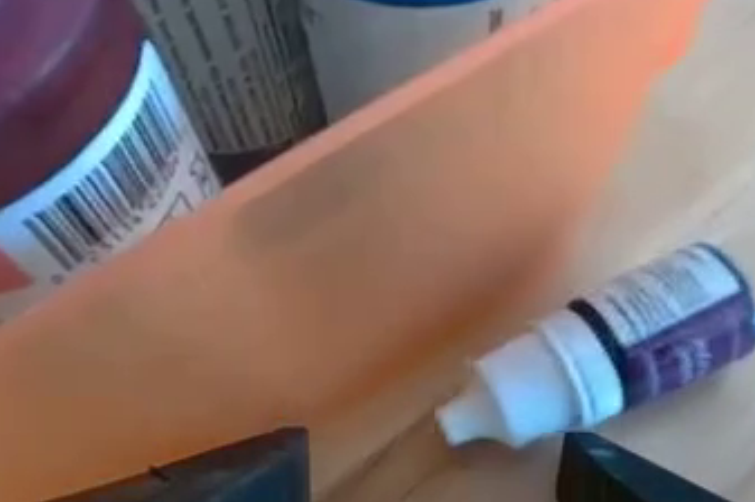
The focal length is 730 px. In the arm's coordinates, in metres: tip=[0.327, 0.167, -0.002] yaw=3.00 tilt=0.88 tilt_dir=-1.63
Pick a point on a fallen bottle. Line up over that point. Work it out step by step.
Fallen bottle: at (610, 352)
Spot straight below the gripper: (448, 472)
Gap right in the image ≈ 0.023 m
Gap up in the image ≈ 0.010 m
Image right, in the arm's axes = (cos(yaw), sin(yaw)) = (cos(3.00), sin(3.00)) = (-0.990, 0.141)
Image up, in the arm's axes = (-sin(yaw), cos(yaw)) = (-0.141, -0.990)
Move = gap right × image right + gap up × image up = 0.023 × (-0.990, 0.141) + 0.010 × (-0.141, -0.990) = (-0.024, -0.007) m
New position = tip + move = (0.327, 0.167) + (-0.024, -0.007) = (0.303, 0.160) m
Length of the move = √((-0.024)² + (-0.007)²) = 0.025 m
Lined up to begin with (within 0.02 m)? 0.025 ≥ 0.02, so no
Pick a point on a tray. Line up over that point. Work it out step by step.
Tray: at (386, 178)
Spot straight below the gripper: (448, 472)
Gap right in the image ≈ -0.005 m
Gap up in the image ≈ 0.012 m
Image right, in the arm's axes = (cos(yaw), sin(yaw)) = (cos(3.00), sin(3.00)) = (-0.990, 0.141)
Image up, in the arm's axes = (-sin(yaw), cos(yaw)) = (-0.141, -0.990)
Move = gap right × image right + gap up × image up = -0.005 × (-0.990, 0.141) + 0.012 × (-0.141, -0.990) = (0.003, -0.013) m
New position = tip + move = (0.327, 0.167) + (0.003, -0.013) = (0.330, 0.154) m
Length of the move = √(0.003² + (-0.013)²) = 0.013 m
Lined up to begin with (within 0.02 m)? 0.013 < 0.02, so yes
